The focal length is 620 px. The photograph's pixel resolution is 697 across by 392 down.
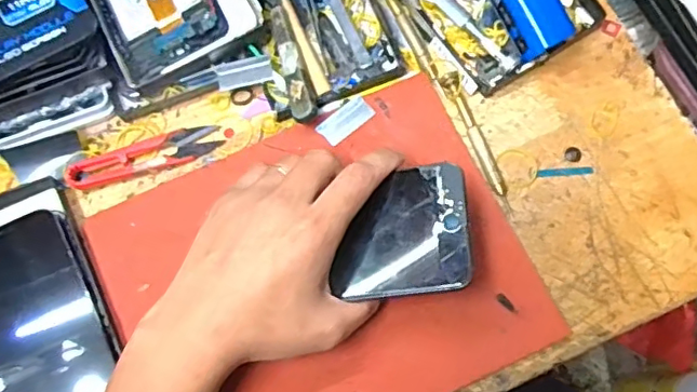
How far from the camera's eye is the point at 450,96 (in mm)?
435

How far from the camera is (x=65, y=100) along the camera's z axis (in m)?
0.43

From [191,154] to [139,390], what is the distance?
176 millimetres

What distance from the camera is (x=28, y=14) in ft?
1.33

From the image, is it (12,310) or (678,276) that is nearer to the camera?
(678,276)

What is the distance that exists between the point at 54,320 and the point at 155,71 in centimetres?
41.9

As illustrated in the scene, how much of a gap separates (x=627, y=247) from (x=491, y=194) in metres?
0.09

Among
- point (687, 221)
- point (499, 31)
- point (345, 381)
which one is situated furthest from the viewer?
point (499, 31)

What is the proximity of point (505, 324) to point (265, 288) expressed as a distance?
15.5cm

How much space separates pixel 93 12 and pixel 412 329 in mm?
293

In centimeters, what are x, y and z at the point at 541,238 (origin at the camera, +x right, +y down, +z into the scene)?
(12.7, 2.8, 40.3)

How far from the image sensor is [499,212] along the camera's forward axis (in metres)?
0.40

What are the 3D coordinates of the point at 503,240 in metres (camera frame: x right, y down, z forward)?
(0.100, 0.029, 0.396)

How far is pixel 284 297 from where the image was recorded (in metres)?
0.33

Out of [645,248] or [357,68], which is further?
[357,68]

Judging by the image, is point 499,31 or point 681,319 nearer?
point 499,31

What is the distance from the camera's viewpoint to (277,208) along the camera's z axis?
1.115ft

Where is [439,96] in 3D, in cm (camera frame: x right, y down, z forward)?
(6.4, -6.8, 43.6)

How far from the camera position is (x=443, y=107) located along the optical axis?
433 mm

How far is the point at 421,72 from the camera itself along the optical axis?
0.44m

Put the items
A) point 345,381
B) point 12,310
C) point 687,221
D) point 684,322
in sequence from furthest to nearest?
1. point 684,322
2. point 12,310
3. point 687,221
4. point 345,381

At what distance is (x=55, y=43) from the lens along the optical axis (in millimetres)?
403

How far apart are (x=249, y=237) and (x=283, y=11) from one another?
0.591 feet
